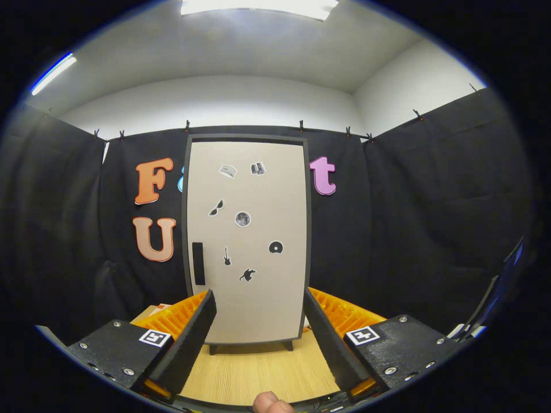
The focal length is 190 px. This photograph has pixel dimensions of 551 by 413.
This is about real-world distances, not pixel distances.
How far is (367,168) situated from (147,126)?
1702mm

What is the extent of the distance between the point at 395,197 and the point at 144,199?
1546 millimetres

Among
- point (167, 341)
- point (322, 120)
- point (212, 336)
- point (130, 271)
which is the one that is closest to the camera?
point (167, 341)

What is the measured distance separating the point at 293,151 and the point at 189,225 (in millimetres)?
395

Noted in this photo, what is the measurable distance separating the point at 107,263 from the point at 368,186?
6.112 feet

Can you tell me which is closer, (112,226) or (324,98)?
(112,226)

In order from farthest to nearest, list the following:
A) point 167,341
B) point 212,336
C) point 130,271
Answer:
point 130,271
point 212,336
point 167,341

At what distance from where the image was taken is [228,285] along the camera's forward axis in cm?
49.0

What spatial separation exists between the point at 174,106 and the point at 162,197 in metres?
0.93

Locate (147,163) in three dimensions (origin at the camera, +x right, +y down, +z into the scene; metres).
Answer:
(-0.801, -0.324, 0.963)

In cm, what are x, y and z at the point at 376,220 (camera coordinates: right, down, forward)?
(69.7, 10.2, 115.6)

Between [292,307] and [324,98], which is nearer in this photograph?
[292,307]

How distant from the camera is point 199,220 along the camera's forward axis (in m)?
0.48

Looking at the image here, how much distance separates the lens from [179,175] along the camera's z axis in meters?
1.00

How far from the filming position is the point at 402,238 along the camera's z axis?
37.28 inches

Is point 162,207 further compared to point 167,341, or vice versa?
point 162,207

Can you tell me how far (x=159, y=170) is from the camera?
38.24 inches

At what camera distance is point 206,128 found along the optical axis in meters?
1.10

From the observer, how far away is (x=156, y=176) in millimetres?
962

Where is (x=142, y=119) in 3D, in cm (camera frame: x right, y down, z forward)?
(-104.8, -83.8, 108.5)

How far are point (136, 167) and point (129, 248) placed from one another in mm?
596

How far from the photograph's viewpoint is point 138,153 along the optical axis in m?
0.97

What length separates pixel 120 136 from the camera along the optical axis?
3.230 feet
